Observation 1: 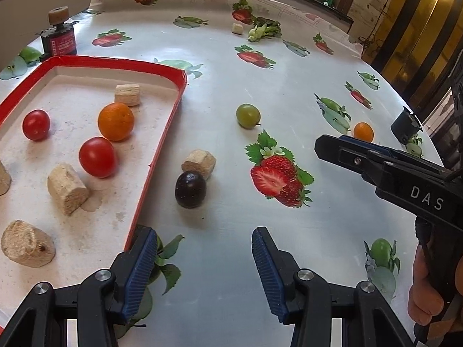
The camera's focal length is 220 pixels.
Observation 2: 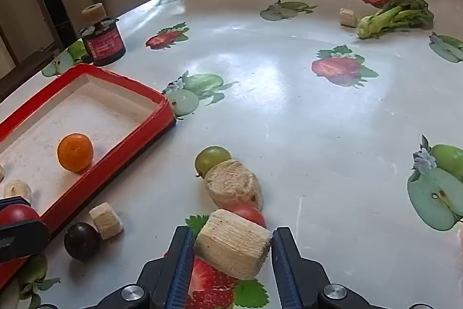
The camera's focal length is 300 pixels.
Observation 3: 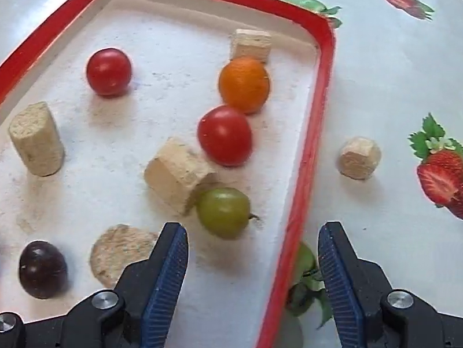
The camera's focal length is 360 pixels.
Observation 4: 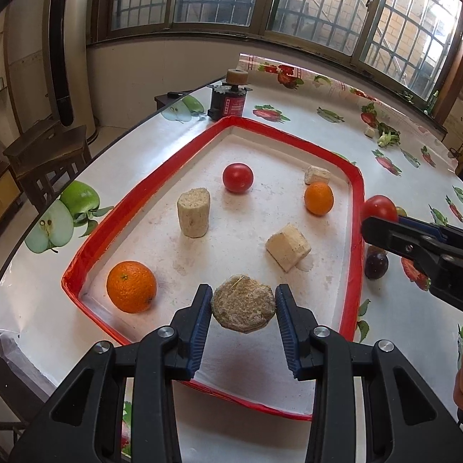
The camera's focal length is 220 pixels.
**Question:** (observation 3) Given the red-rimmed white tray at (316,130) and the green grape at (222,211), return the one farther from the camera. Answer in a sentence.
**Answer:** The red-rimmed white tray lies farther out.

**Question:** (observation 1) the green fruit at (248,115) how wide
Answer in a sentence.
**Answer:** I'd estimate 0.028 m.

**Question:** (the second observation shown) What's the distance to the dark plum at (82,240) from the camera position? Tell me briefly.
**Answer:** Close to 0.190 m.

